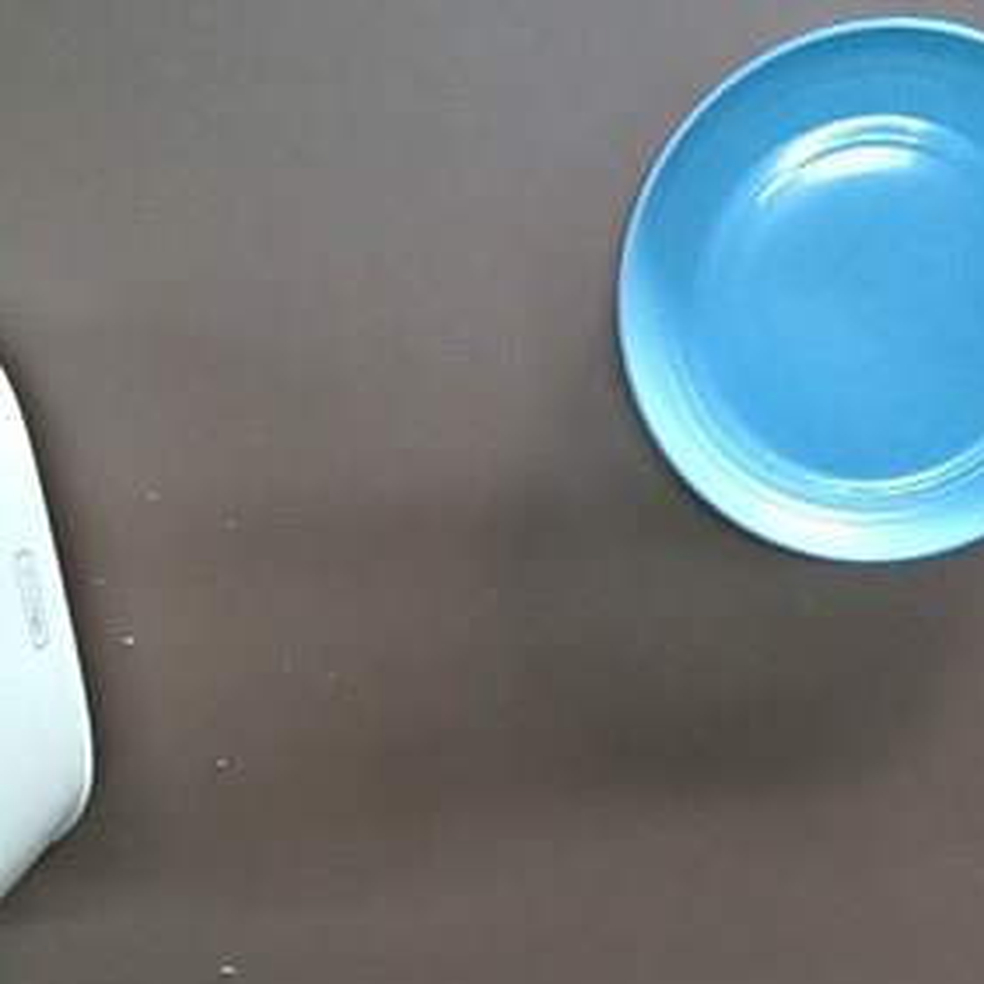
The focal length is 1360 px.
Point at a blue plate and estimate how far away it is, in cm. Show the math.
Pixel: (884, 246)
Endpoints: (884, 22), (884, 558)
Size in the image = 558 − 22 = 536 px
Actual size ≈ 19.6 cm
Depth = focal length × actual size ÷ size in the image = 1360 × 19.6 ÷ 536 = 49.7 cm
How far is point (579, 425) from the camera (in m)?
0.541
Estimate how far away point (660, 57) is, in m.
0.500
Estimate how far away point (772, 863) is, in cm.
60.0
